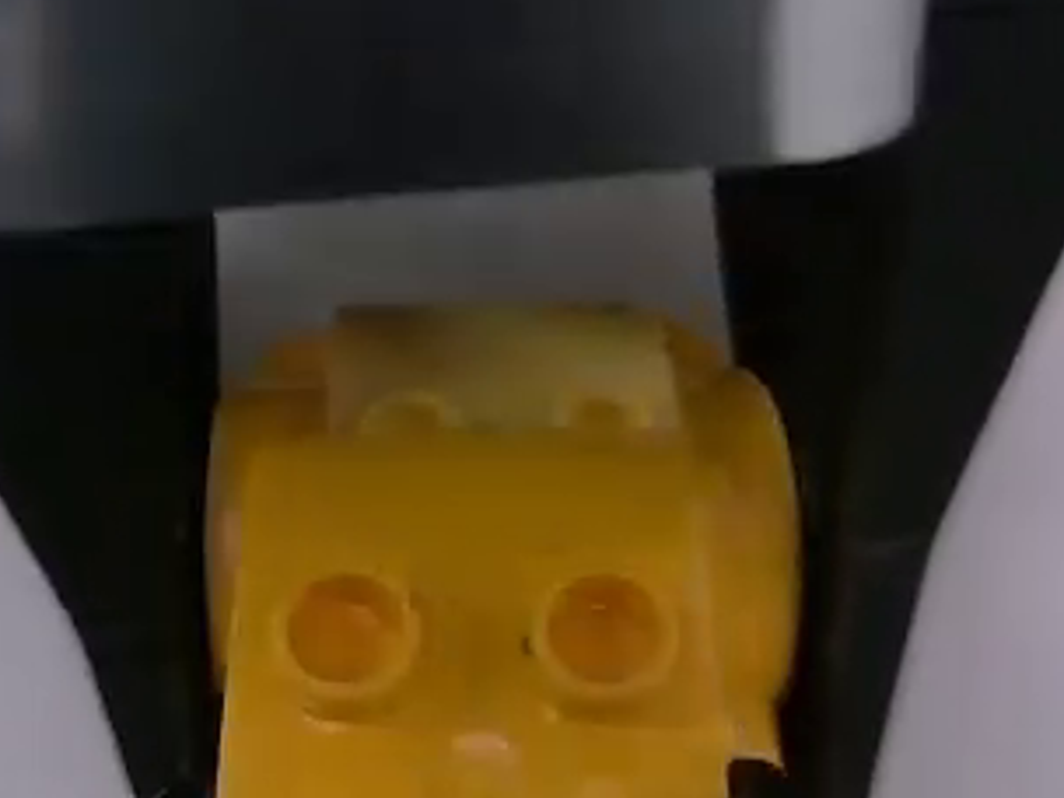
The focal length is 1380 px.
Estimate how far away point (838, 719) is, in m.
0.129
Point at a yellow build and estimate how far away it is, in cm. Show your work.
Position in the image: (502, 530)
Opposite edges: (226, 735), (775, 750)
Apparent size = sqrt((775 - 226)**2 + (750 - 735)**2) = 549 px
Real size ~ 3.7 cm
Distance = focal length * real size / apparent size = 1380 * 3.7 / 549 = 9.3 cm
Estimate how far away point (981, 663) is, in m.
0.155
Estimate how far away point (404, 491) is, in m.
0.099
